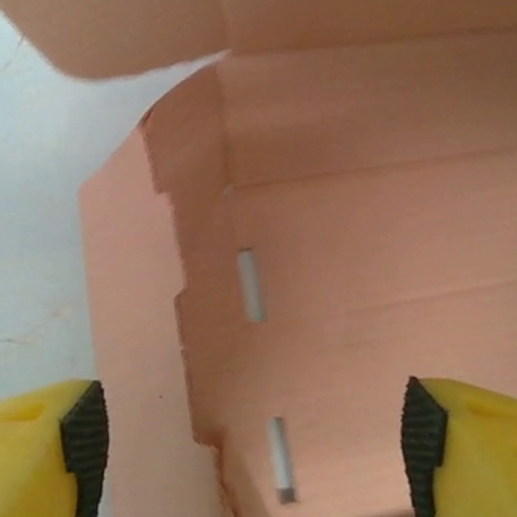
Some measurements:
### does the gripper's pointing line pass within 3 cm of the paper box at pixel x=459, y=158
Yes or no?
no

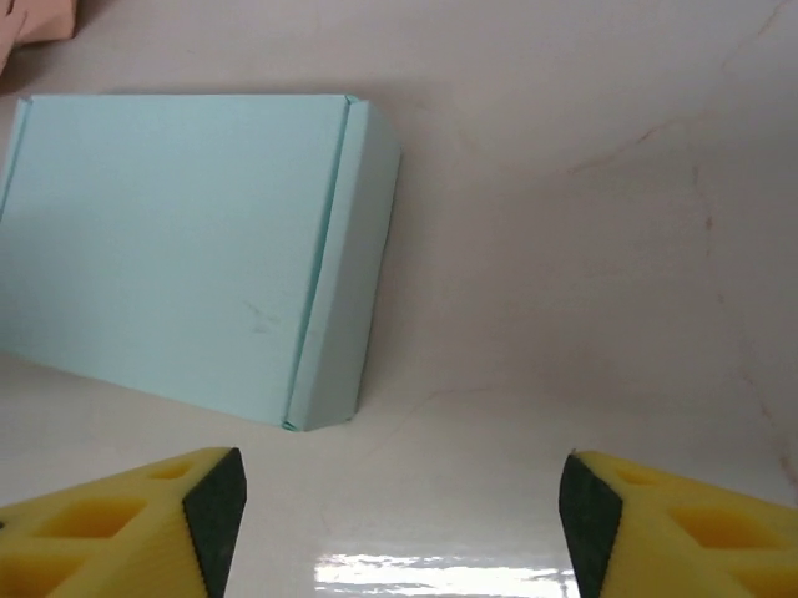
### does the gripper's pointing line pass within 4 cm of the pale teal paper box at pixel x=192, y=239
Yes or no?
no

